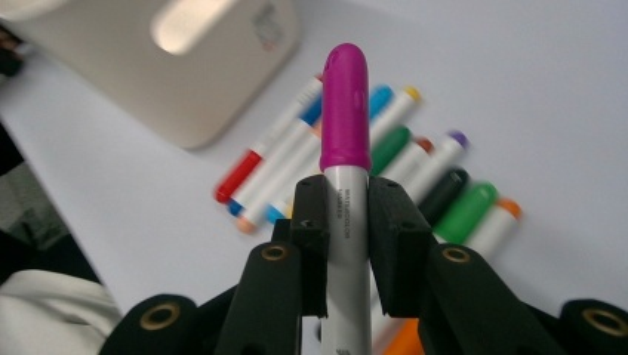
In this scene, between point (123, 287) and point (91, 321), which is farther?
point (91, 321)

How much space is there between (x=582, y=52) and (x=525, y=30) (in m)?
0.043

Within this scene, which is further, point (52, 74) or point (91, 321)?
point (52, 74)

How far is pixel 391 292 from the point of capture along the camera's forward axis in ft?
0.249

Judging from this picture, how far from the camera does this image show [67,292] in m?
0.358

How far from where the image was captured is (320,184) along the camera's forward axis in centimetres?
10.0

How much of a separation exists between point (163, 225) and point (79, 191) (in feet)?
0.366

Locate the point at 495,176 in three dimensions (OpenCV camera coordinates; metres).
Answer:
(0.117, -0.001, 0.206)

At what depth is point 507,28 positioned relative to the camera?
25.3 cm

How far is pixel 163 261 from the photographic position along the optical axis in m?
0.244

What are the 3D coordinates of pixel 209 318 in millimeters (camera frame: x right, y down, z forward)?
(-20, 27, 63)

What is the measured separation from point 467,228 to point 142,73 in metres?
0.219

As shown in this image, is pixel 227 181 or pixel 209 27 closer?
pixel 209 27

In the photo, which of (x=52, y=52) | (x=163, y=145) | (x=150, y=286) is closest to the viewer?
(x=52, y=52)

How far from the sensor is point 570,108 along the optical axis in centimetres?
21.2

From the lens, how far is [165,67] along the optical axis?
0.208 m

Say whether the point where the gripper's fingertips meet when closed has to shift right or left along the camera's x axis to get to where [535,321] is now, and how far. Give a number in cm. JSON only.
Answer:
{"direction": "right", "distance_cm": 2.6}

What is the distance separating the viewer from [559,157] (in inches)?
7.91

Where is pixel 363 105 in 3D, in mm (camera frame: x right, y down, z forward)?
(19, -27, 118)

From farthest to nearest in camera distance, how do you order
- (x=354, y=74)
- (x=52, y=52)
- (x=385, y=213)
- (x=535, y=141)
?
(x=535, y=141) → (x=52, y=52) → (x=354, y=74) → (x=385, y=213)

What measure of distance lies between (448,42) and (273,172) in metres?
0.179

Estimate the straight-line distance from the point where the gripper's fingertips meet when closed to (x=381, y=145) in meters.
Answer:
0.122

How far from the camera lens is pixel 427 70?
0.256m

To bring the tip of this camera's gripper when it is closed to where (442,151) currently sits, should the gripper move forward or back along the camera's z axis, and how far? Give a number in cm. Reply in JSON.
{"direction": "forward", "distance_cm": 9.9}

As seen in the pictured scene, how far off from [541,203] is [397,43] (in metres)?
0.169

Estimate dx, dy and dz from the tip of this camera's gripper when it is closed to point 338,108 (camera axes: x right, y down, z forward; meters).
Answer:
(0.000, -0.033, 0.003)

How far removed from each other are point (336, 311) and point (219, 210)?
0.182 m
